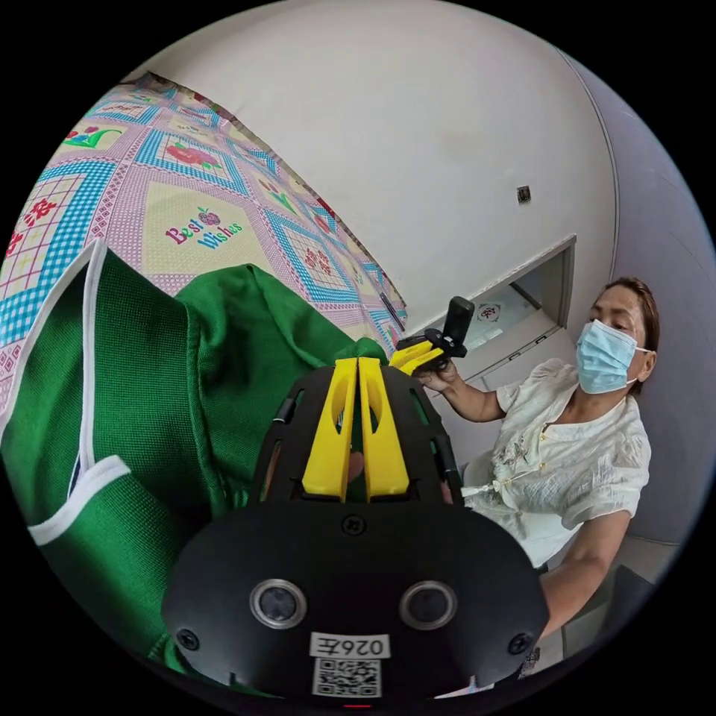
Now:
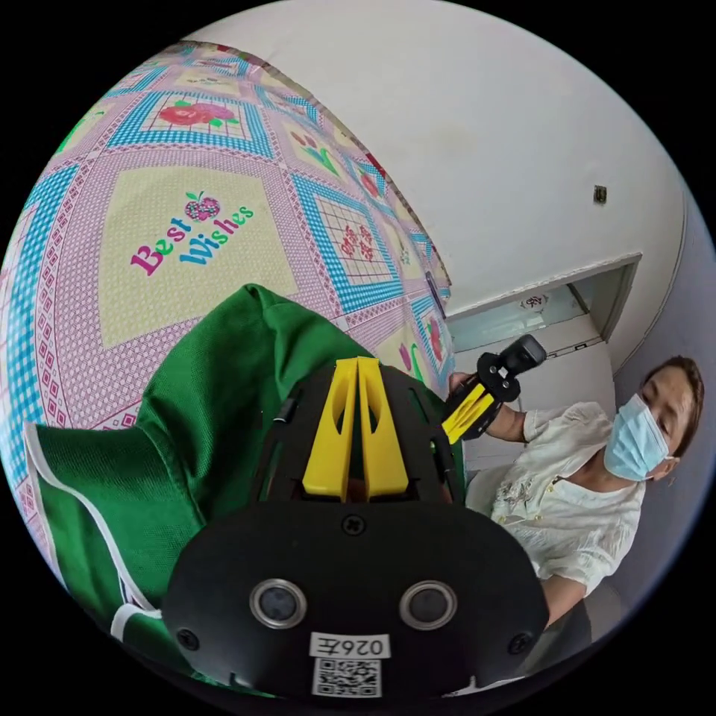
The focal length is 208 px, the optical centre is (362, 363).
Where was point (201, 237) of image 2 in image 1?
[210, 234]
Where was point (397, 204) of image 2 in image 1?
[347, 239]
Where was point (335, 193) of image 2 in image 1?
[296, 226]
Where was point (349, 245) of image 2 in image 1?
[311, 261]
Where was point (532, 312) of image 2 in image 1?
[488, 323]
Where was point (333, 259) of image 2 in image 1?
[300, 267]
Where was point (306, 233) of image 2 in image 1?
[279, 247]
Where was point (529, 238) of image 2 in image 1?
[467, 249]
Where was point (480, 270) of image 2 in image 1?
[429, 287]
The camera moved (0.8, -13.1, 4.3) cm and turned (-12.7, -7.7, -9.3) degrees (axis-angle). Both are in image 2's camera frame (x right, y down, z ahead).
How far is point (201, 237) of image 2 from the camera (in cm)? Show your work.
Same point in image 1: (210, 234)
Lens distortion: too large to triangulate
Depth: about 14.4 cm
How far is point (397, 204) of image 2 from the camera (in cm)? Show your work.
Same point in image 1: (347, 239)
Lens distortion: too large to triangulate
Depth: about 79.0 cm
